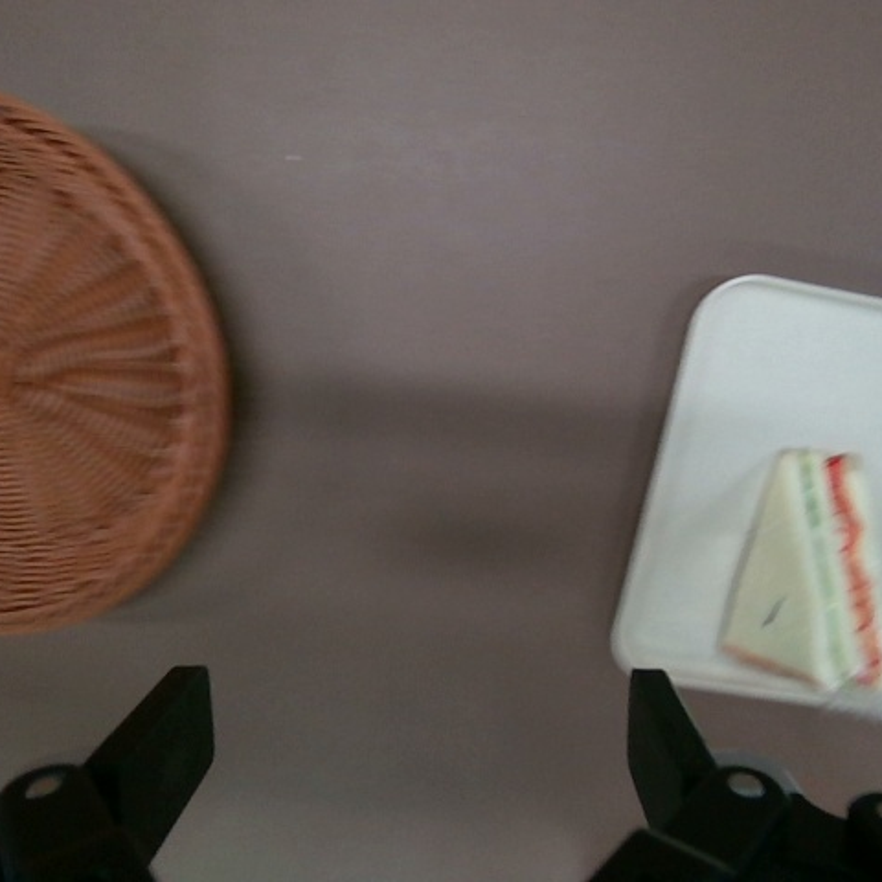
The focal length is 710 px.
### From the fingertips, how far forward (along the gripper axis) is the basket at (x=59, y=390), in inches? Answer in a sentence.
The remaining forward travel before the fingers are even with the basket at (x=59, y=390) is 10.2 inches.

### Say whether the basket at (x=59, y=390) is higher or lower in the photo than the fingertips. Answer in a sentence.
The basket at (x=59, y=390) is higher in the photo.

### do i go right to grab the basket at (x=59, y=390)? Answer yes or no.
no

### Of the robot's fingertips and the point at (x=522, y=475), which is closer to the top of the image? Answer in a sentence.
The point at (x=522, y=475) is nearer the top of the image than the robot's fingertips.

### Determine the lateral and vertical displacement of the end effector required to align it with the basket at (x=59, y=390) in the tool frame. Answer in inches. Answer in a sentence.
In the gripper's frame, pointing the fingers straight at the basket at (x=59, y=390) calls for a shift of 9.0 inches left and 1.8 inches up.

